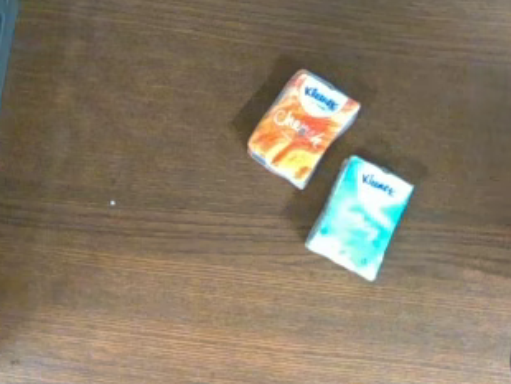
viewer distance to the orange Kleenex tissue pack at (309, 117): 40 centimeters.
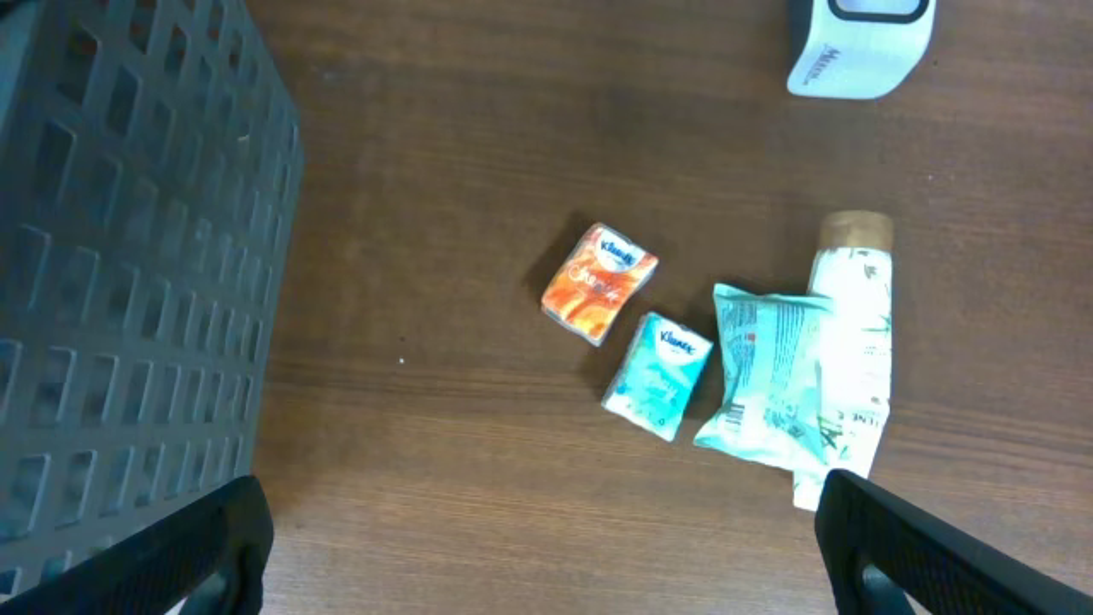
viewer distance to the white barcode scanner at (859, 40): 40 centimeters.
